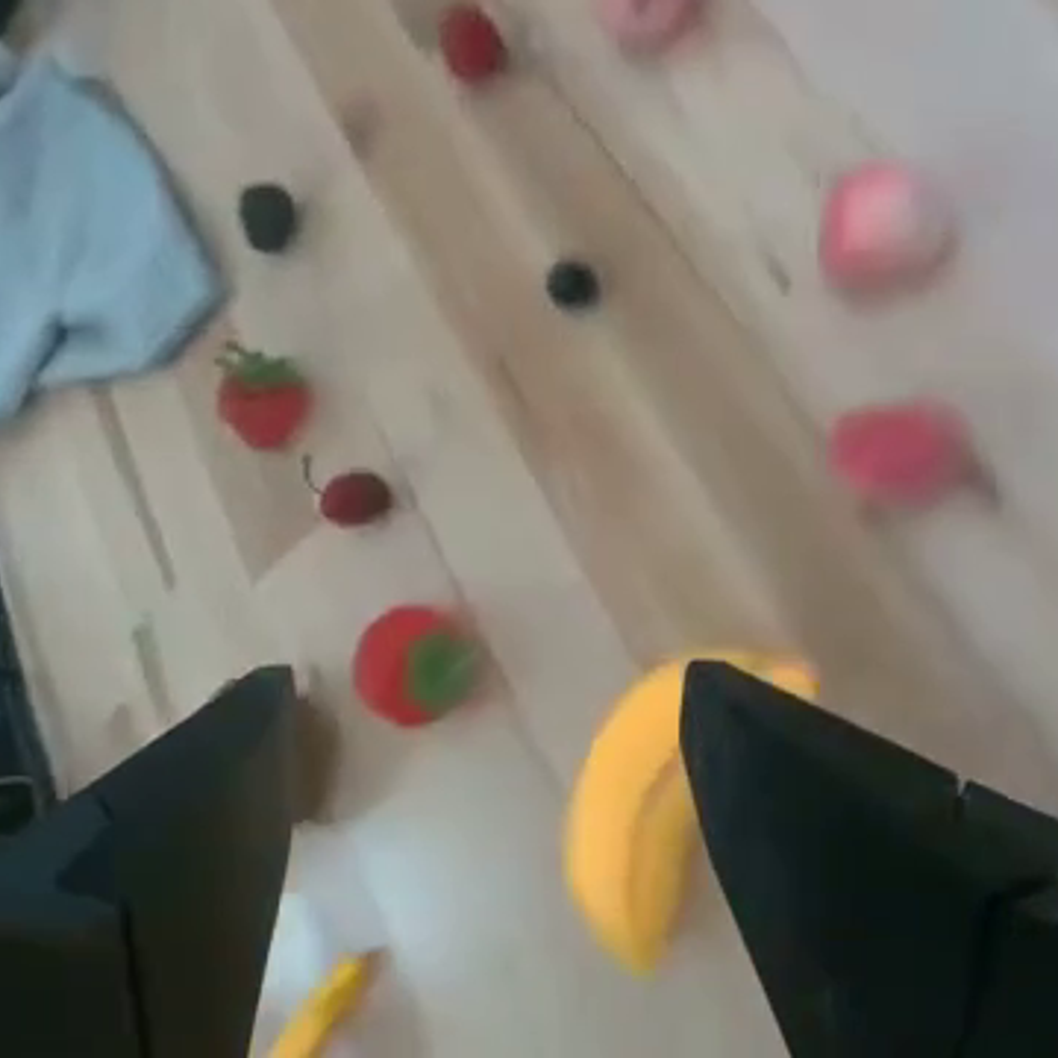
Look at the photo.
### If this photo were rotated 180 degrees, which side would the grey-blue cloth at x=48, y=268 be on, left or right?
right

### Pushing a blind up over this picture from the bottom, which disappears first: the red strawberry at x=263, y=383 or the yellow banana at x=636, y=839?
the yellow banana

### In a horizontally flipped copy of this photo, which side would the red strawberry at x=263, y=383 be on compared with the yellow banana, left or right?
right

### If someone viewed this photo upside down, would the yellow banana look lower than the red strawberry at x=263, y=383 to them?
no

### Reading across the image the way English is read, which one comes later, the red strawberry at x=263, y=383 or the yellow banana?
the yellow banana

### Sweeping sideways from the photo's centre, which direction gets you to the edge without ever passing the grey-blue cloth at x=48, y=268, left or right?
right

